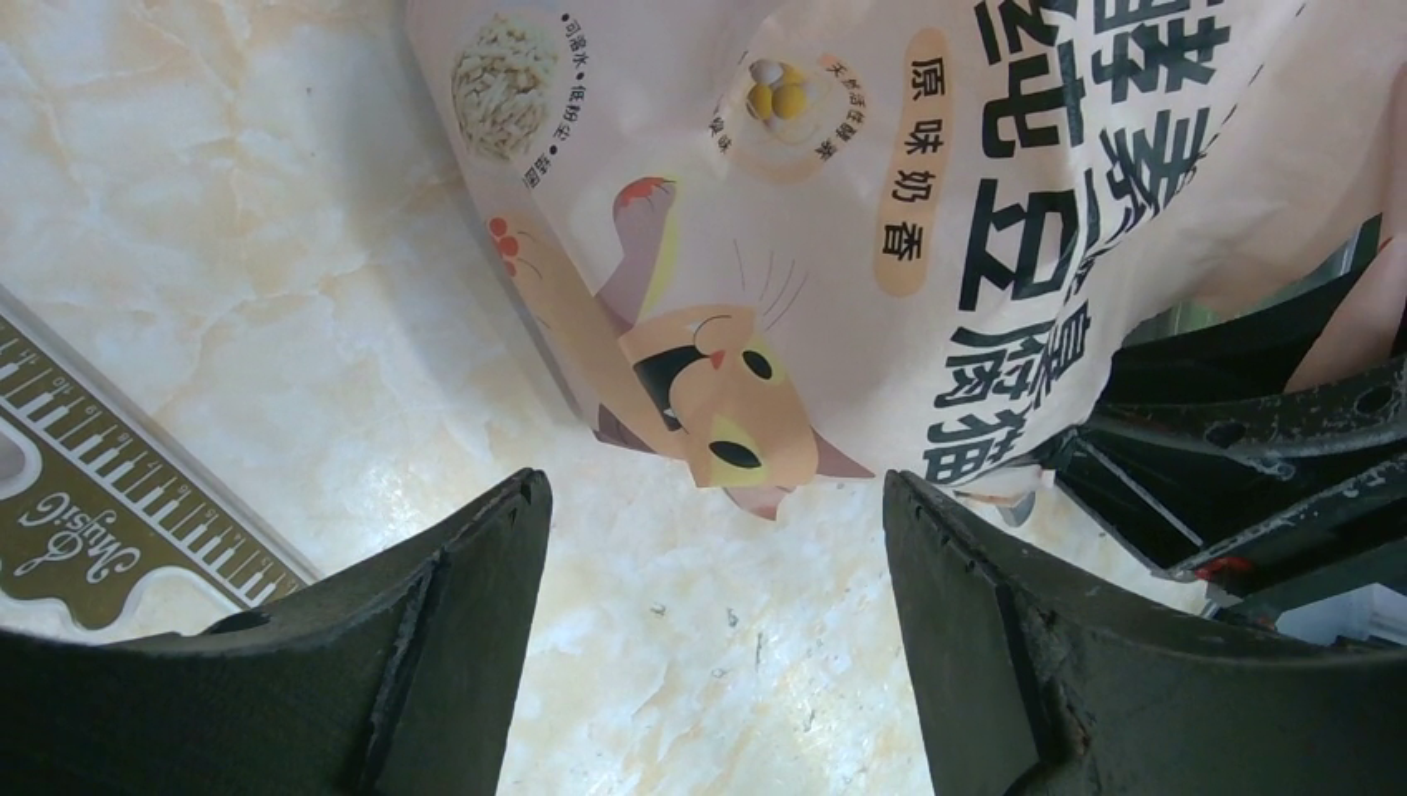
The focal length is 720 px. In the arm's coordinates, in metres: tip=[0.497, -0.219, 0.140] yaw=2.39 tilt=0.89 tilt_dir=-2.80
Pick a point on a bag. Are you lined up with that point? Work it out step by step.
Bag: at (847, 208)
Spot straight below the gripper: (546, 421)
Error right in the image ~ 0.025 m
Error up in the image ~ 0.058 m
Image right, in the arm's axes = (cos(yaw), sin(yaw)) = (cos(2.39), sin(2.39)) = (-0.731, 0.683)
Image up, in the arm's axes = (-sin(yaw), cos(yaw)) = (-0.683, -0.731)
Move = error right * image right + error up * image up = 0.025 * (-0.731, 0.683) + 0.058 * (-0.683, -0.731) = (-0.058, -0.025) m
Goal = tip + move = (0.497, -0.219) + (-0.058, -0.025) = (0.439, -0.244) m
Distance to move = sqrt((-0.058)**2 + (-0.025)**2) = 0.063 m
Lined up (within 0.02 m)? 0.063 >= 0.02, so no
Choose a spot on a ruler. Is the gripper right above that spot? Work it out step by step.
Ruler: at (115, 509)
Spot straight below the gripper: (546, 421)
Error right in the image ~ -0.120 m
Error up in the image ~ -0.014 m
Image right, in the arm's axes = (cos(yaw), sin(yaw)) = (cos(2.39), sin(2.39)) = (-0.731, 0.683)
Image up, in the arm's axes = (-sin(yaw), cos(yaw)) = (-0.683, -0.731)
Move = error right * image right + error up * image up = -0.120 * (-0.731, 0.683) + (-0.014) * (-0.683, -0.731) = (0.097, -0.072) m
Goal = tip + move = (0.497, -0.219) + (0.097, -0.072) = (0.594, -0.291) m
Distance to move = sqrt(0.097**2 + (-0.072)**2) = 0.121 m
Lined up (within 0.02 m)? 0.121 >= 0.02, so no
